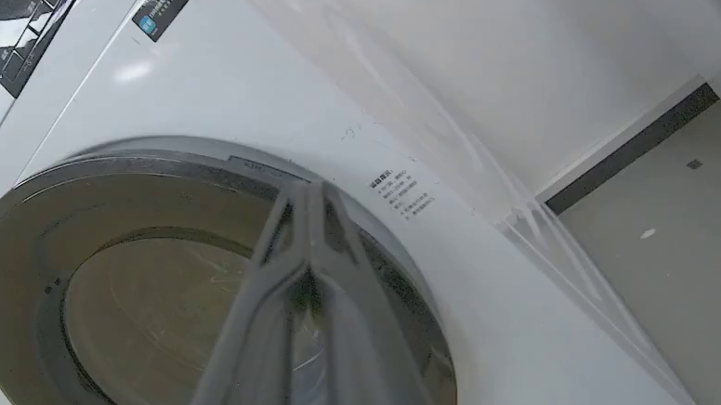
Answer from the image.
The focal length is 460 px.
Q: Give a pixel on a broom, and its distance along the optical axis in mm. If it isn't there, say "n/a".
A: n/a
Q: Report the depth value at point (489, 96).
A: Close to 843 mm.
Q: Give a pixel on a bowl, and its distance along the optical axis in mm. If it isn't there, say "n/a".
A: n/a
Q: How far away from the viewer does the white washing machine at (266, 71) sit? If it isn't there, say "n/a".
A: Maybe 331 mm.
